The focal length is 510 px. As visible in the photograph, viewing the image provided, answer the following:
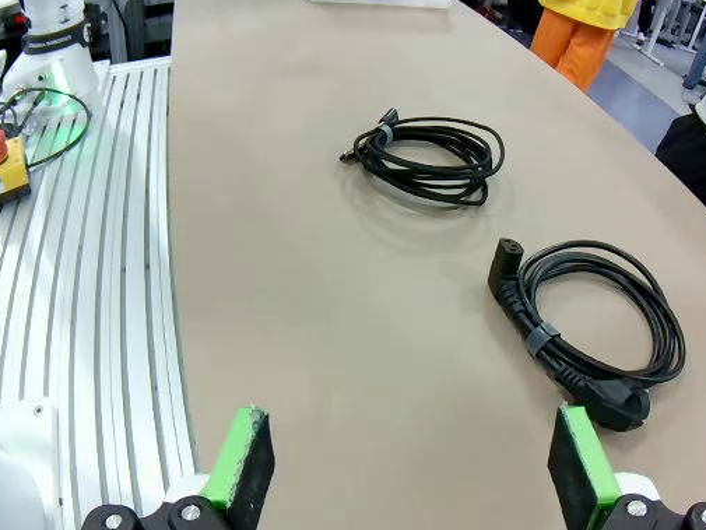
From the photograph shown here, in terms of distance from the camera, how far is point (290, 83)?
604mm

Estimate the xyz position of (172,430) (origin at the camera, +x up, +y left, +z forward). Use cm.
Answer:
(-14.7, 16.7, 42.5)

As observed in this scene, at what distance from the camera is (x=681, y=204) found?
51.0 cm

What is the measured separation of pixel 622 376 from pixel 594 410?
3.6 centimetres

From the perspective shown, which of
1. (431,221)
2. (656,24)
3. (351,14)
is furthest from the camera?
(656,24)

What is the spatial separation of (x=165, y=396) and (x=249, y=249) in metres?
0.178

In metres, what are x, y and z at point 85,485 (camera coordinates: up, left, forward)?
(-0.189, 0.240, 0.374)

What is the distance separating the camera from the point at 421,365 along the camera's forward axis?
32.6cm

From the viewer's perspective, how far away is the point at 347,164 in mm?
483

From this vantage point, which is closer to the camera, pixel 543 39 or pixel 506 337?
pixel 506 337

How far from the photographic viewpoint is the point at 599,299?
0.382 meters

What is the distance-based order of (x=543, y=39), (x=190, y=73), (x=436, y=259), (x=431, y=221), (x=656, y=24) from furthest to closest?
(x=656, y=24)
(x=543, y=39)
(x=190, y=73)
(x=431, y=221)
(x=436, y=259)

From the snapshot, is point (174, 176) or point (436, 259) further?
point (174, 176)

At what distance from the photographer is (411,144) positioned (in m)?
0.520

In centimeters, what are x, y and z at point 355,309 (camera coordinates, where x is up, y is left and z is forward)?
(-3.1, -0.2, 35.5)

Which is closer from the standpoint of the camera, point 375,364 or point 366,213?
point 375,364

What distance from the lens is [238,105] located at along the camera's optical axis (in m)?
0.552

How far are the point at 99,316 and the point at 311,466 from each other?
35.2 centimetres

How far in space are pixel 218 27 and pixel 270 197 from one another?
0.472 meters

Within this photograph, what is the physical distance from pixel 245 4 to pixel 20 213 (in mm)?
535

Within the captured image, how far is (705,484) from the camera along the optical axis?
266 millimetres

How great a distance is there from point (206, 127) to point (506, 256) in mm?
344

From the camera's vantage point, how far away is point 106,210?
63.1cm
